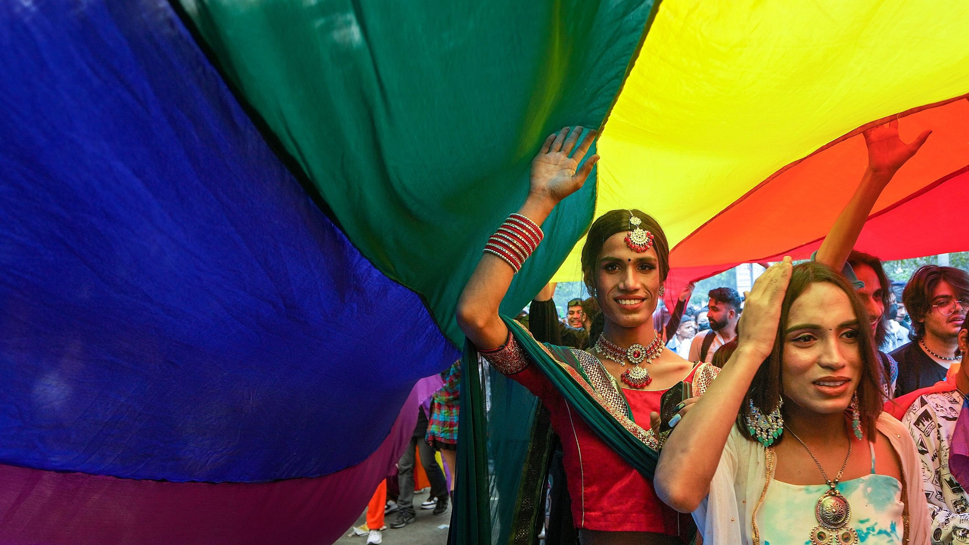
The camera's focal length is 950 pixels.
the red velvet blouse measured width - 0.45 metres.
the red stone necklace at x=633, y=357 aperture needed - 0.12 metres.
depth at the red stone necklace at x=633, y=357 - 1.98 metres.
depth to the red velvet blouse - 1.79 metres.
